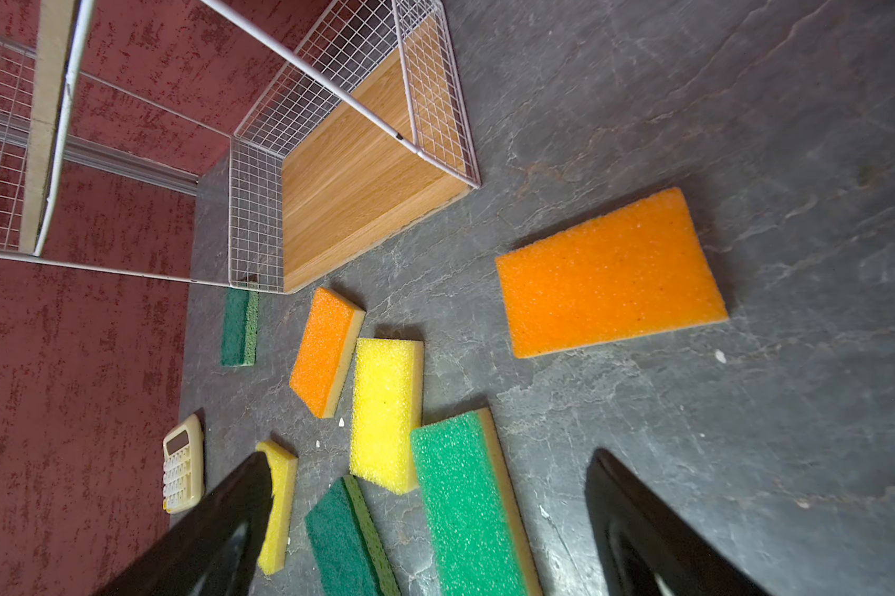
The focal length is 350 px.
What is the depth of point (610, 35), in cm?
24.6
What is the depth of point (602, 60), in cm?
24.7
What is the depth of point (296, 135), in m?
0.496
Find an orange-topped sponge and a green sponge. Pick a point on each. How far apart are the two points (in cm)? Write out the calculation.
Orange-topped sponge: at (616, 279), depth ≈ 20.6 cm
Green sponge: at (350, 557), depth ≈ 31.1 cm
Gap across the image ≈ 29.1 cm
Depth gap = 31.1 - 20.6 = 10.5 cm
Distance = √(gap across the image² + depth gap²) = √(29.1² + 10.5²) = 30.9 cm
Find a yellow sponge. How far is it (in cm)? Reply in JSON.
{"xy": [389, 361], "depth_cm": 31.1}
